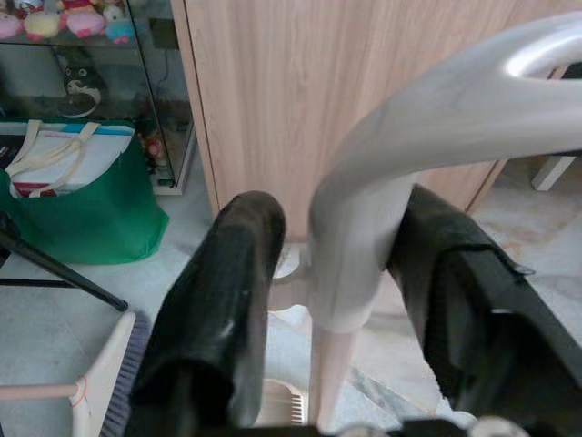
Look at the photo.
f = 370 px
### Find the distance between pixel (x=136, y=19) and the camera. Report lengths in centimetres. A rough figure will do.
74 centimetres

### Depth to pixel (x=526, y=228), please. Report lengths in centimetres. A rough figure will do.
104 centimetres

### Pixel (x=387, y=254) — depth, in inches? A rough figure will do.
3 inches

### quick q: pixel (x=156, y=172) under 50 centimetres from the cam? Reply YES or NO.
NO

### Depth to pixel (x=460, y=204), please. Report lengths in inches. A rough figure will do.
31 inches

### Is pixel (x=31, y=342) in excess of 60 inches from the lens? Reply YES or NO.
NO

